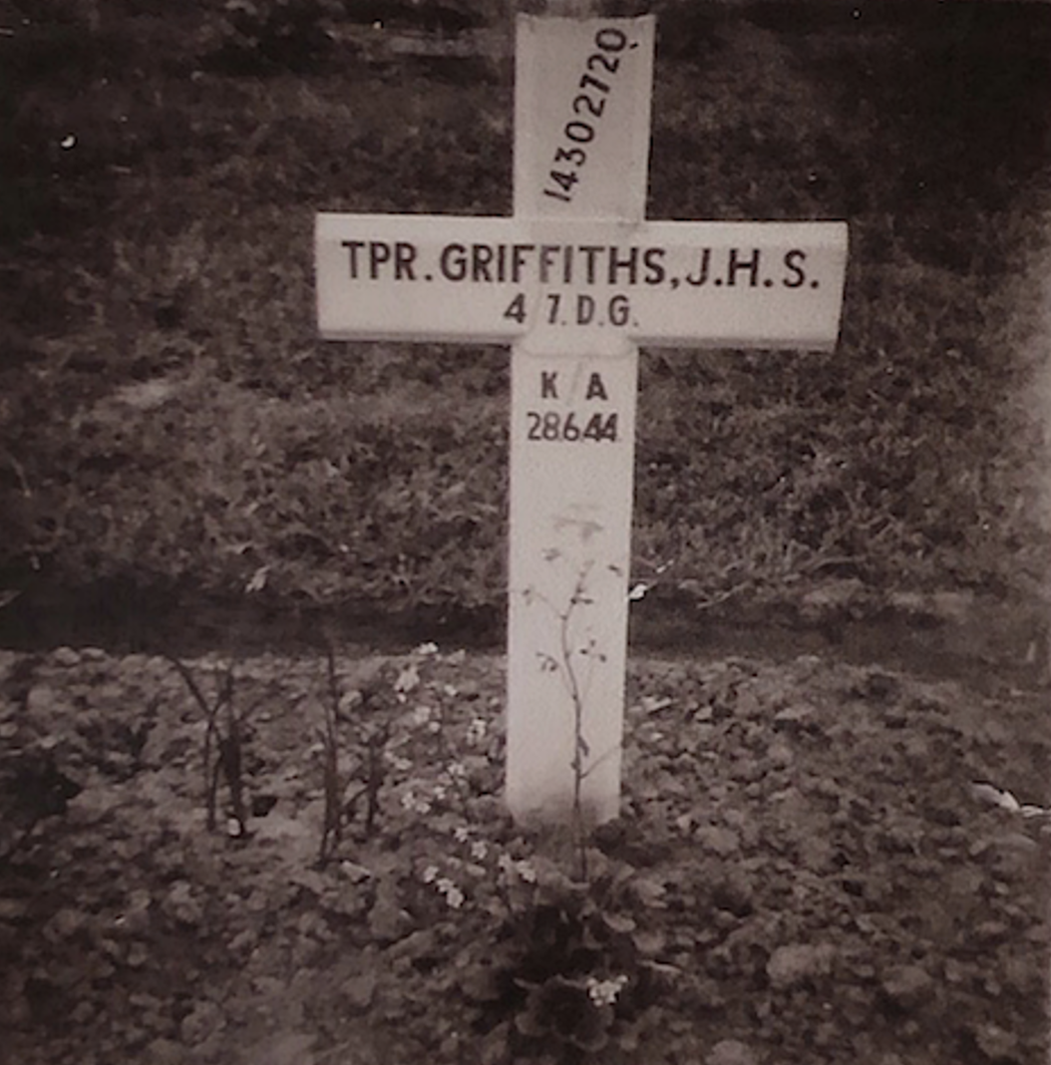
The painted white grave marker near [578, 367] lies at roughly 250 cm from the camera.
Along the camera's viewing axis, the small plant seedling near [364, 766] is 257 cm out.
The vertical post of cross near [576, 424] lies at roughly 251 cm from the camera.
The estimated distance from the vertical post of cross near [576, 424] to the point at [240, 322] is 33 cm.
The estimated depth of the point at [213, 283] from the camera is 249 cm.
